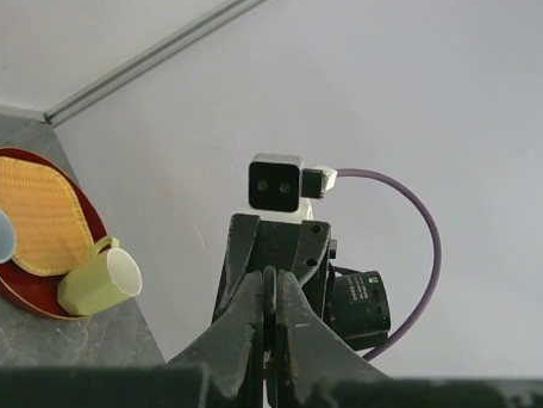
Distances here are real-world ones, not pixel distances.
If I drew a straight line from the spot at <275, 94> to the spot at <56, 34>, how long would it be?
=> 38.5 cm
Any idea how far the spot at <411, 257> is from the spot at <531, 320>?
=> 24.3 cm
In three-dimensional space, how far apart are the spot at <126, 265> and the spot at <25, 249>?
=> 14.7 cm
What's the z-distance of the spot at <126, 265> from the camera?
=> 73.9 cm
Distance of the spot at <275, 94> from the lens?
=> 90.0 cm
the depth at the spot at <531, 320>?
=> 82.9 cm
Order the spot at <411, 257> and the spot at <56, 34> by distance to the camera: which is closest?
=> the spot at <56, 34>
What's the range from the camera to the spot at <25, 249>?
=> 68.6 cm
